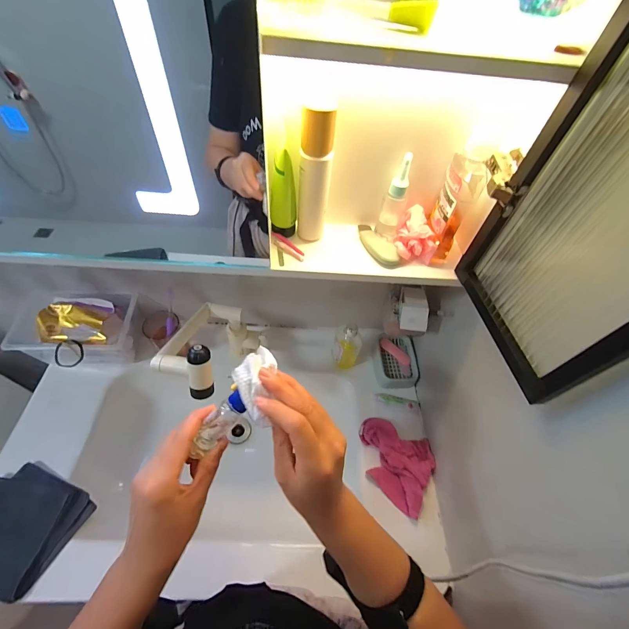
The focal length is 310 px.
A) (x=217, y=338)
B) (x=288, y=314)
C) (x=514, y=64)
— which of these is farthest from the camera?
(x=288, y=314)

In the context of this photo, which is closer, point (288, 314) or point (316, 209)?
point (316, 209)

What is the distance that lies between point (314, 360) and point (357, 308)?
8.50 inches

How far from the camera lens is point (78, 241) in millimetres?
2101

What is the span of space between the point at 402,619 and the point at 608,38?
0.509m

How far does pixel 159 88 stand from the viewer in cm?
26.1

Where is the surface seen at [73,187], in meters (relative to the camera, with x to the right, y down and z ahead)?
(-1.552, -0.818, 2.018)

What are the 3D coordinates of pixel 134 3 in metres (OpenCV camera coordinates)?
(-0.126, -0.218, 0.219)

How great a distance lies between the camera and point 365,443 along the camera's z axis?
2.079 feet

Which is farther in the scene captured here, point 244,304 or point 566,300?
point 244,304

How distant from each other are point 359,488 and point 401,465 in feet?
0.302

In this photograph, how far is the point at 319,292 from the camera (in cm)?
88.5

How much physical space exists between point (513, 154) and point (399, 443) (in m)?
0.513

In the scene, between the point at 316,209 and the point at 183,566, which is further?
the point at 183,566

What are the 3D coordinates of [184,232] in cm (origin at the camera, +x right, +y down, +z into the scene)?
(-88.0, -55.5, 212.0)

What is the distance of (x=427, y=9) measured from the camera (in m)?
0.269

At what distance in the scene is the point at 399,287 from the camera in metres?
0.659

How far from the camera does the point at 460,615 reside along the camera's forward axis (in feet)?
1.619

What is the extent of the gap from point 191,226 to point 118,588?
213.0 centimetres

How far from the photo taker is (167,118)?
281 mm

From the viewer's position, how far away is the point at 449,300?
608 millimetres

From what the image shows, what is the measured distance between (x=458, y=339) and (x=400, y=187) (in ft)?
1.070

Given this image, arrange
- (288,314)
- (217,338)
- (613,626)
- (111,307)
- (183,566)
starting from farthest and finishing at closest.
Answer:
1. (288,314)
2. (217,338)
3. (111,307)
4. (183,566)
5. (613,626)
